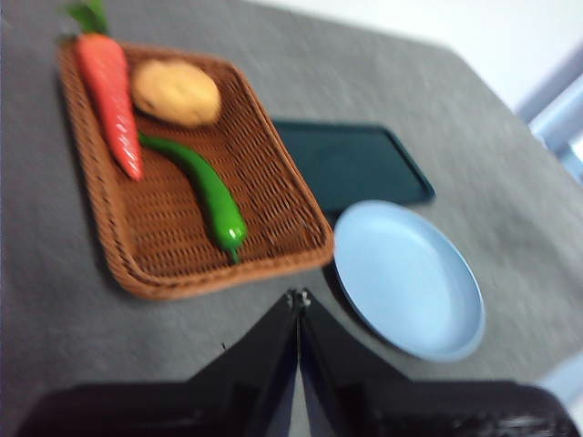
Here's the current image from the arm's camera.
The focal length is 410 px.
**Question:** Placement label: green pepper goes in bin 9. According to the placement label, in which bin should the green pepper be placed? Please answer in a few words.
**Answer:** Bin 9.

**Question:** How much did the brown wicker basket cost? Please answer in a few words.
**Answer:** Cannot be determined from the photo.

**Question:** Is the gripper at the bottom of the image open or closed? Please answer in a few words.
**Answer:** It appears closed.

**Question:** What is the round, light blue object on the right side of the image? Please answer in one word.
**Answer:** Plate

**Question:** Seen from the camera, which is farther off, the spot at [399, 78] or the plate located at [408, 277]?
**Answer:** The spot at [399, 78].

